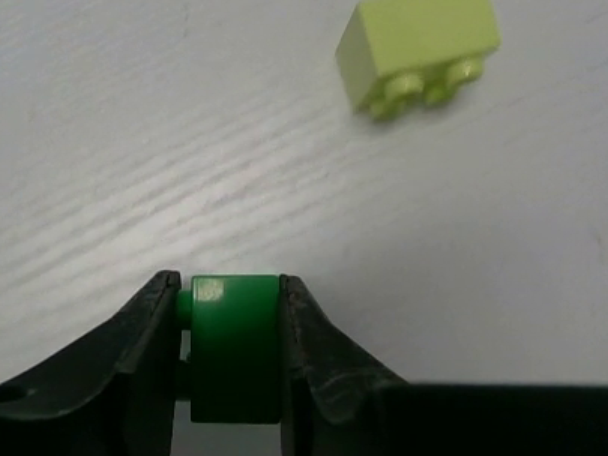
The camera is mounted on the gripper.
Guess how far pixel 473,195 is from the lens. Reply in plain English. The camera is separated from pixel 473,195 by 6.8in.
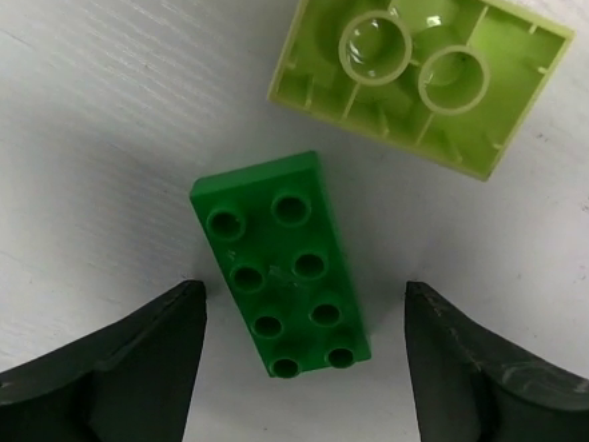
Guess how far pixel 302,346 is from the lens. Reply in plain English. The camera is separated from pixel 302,346 by 5.8in.
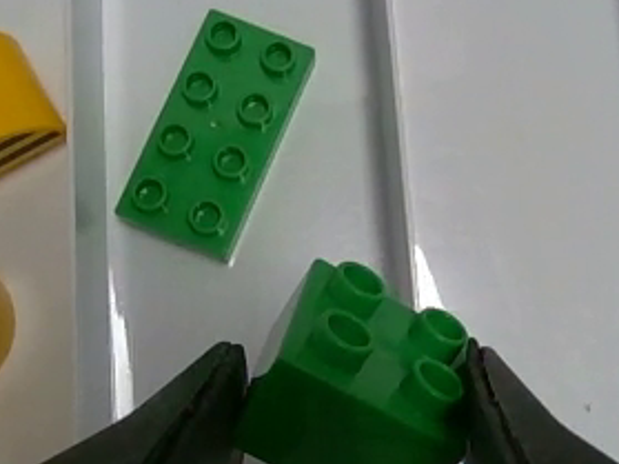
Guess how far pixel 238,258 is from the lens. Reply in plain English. The camera is separated from pixel 238,258 by 9.5in.
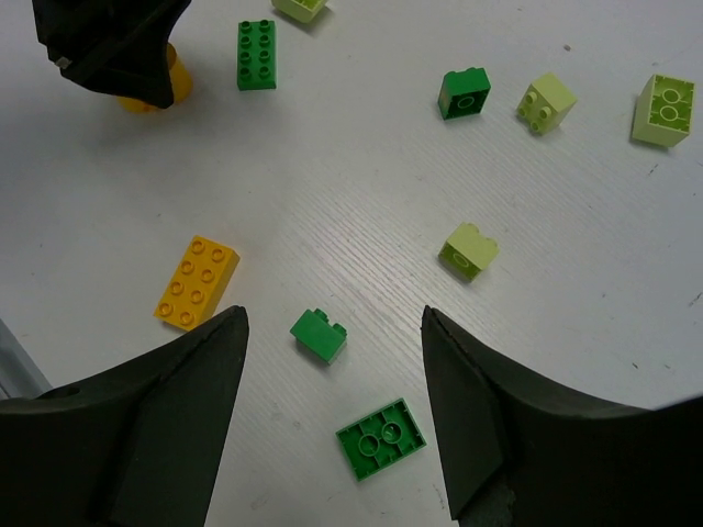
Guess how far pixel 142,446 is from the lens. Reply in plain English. The camera is separated from pixel 142,446 by 3.0in.
